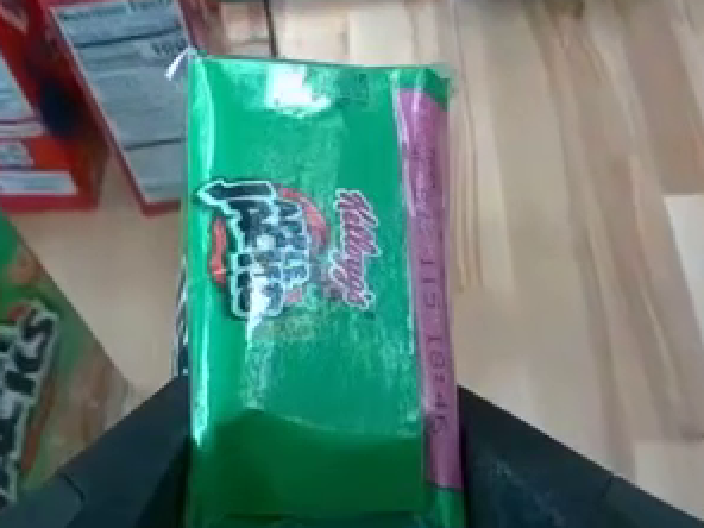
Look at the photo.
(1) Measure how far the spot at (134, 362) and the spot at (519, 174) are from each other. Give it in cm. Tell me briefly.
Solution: Taking depth into account, the spot at (134, 362) and the spot at (519, 174) are 29.4 cm apart.
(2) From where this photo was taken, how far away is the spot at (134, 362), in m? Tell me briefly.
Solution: The distance between the lens and the spot at (134, 362) is 0.268 m.
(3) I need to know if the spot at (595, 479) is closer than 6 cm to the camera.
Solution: no
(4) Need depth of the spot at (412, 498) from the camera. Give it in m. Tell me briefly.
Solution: The spot at (412, 498) is at a depth of 0.083 m.
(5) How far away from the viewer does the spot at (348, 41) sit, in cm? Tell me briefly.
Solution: The spot at (348, 41) appears at a camera distance of 55.5 cm.
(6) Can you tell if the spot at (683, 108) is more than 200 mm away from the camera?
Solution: yes
